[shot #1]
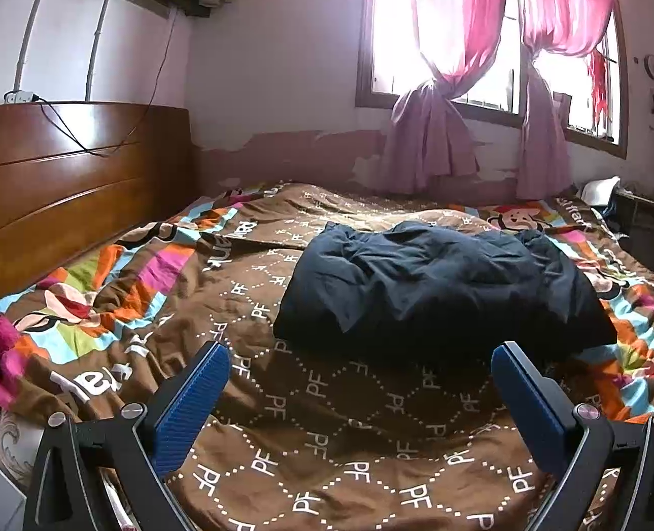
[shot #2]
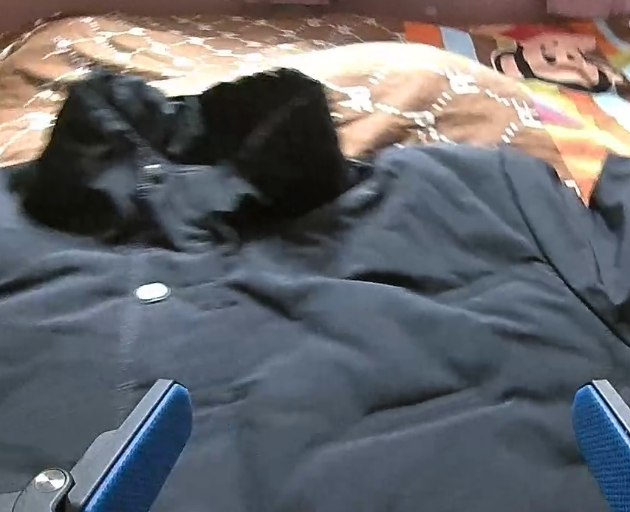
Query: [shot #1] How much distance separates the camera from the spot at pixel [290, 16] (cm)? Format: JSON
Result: {"estimate_cm": 119.0}
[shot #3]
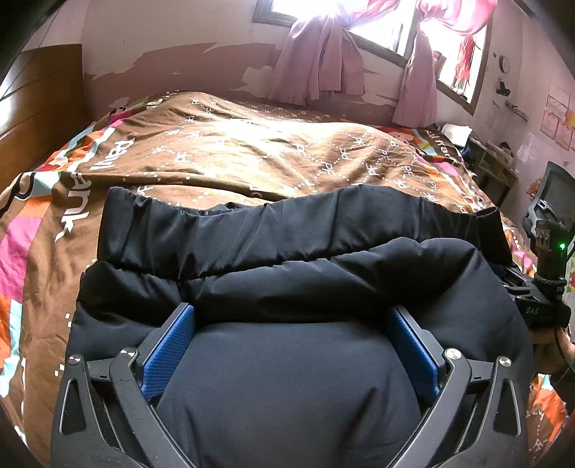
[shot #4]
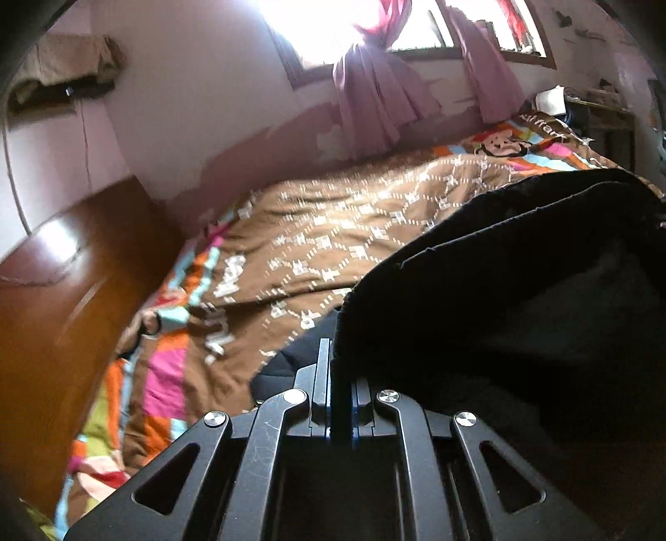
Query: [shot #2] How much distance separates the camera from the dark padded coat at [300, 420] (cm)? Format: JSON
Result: {"estimate_cm": 18.8}
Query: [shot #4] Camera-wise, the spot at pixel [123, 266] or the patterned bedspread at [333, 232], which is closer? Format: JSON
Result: {"estimate": "patterned bedspread at [333, 232]"}
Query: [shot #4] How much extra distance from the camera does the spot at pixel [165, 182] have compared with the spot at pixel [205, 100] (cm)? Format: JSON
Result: {"estimate_cm": 16.7}
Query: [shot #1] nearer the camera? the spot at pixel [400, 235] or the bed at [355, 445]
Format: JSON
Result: {"estimate": "bed at [355, 445]"}
